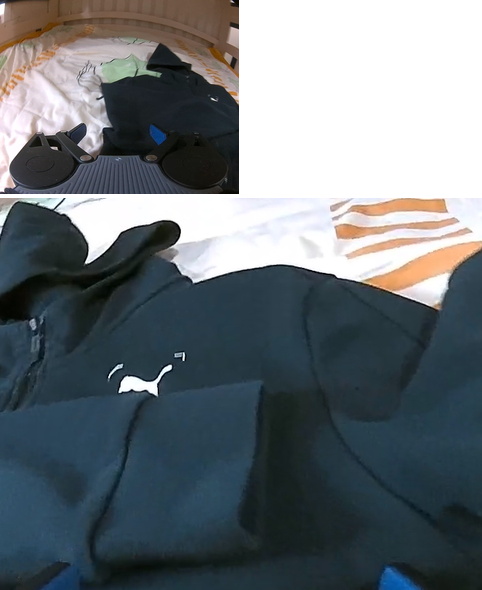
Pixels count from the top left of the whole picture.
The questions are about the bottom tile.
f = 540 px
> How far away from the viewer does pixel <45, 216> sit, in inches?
16.6 inches.
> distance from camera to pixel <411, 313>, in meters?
0.248 meters.
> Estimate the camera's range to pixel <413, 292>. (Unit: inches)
11.4 inches.
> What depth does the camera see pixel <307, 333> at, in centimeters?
25.1 centimeters.
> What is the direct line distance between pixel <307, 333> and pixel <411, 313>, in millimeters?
52 millimeters.
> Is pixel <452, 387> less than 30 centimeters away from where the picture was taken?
Yes.
